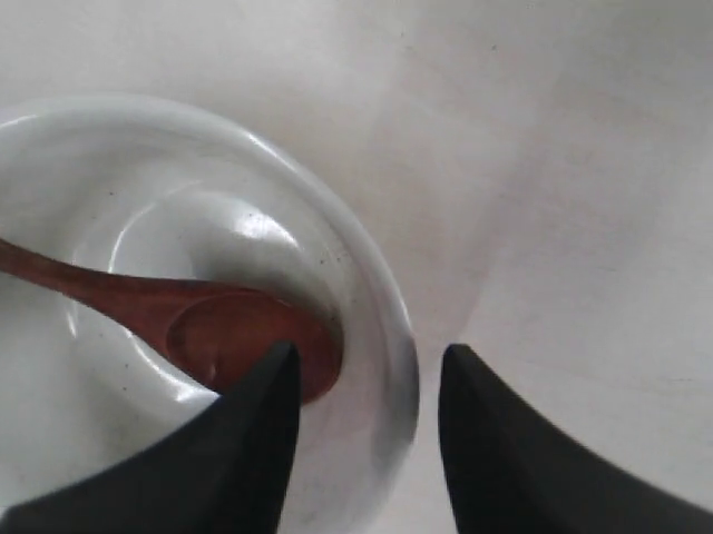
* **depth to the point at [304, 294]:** 17.4 centimetres
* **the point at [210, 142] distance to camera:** 15.9 centimetres
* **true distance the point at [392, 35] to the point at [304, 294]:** 8.1 centimetres
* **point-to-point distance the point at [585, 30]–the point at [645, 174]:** 4.2 centimetres
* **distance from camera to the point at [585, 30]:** 14.5 centimetres
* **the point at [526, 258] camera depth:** 16.4 centimetres
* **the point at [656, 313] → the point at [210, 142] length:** 14.0 centimetres
